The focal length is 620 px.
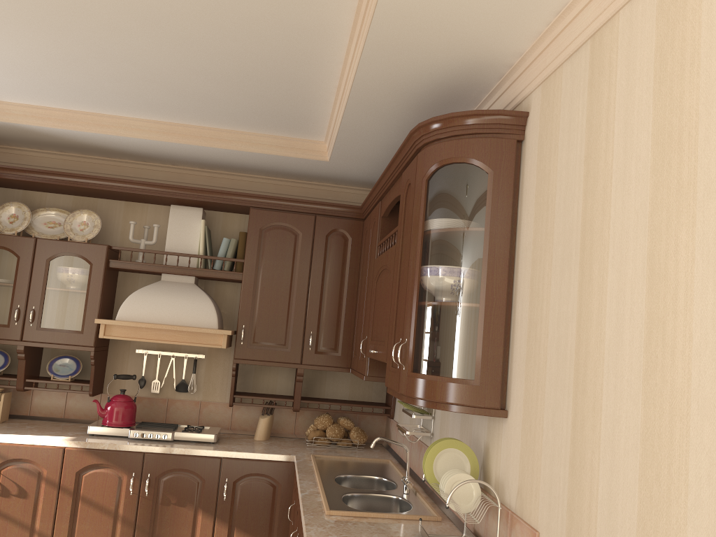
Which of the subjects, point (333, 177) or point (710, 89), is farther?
point (333, 177)

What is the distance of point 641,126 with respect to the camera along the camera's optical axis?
140 centimetres

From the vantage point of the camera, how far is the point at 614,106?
153 cm

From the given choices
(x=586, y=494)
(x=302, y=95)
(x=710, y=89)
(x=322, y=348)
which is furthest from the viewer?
(x=322, y=348)

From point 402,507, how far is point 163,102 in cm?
226

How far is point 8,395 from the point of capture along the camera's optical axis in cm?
365

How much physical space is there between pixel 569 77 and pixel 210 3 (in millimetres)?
1227

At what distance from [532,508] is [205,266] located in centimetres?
273

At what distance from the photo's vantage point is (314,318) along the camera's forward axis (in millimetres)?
3766

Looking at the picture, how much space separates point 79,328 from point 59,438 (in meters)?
0.63

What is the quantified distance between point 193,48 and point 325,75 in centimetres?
55

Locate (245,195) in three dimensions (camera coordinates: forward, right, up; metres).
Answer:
(3.75, -0.68, 0.44)

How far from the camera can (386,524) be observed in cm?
227

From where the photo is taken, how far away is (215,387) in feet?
12.9

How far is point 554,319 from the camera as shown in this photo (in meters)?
1.75

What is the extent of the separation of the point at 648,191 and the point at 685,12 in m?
0.37

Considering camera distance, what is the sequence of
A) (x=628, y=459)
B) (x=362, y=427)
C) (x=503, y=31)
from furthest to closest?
1. (x=362, y=427)
2. (x=503, y=31)
3. (x=628, y=459)

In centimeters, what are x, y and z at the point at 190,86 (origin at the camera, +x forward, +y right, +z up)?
(290, -78, 85)

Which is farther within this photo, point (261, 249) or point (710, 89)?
point (261, 249)

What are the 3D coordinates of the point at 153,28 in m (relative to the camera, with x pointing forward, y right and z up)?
(2.36, -0.78, 0.91)

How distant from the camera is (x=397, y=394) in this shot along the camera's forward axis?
2.35 metres

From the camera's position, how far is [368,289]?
3.37m

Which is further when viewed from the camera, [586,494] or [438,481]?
[438,481]
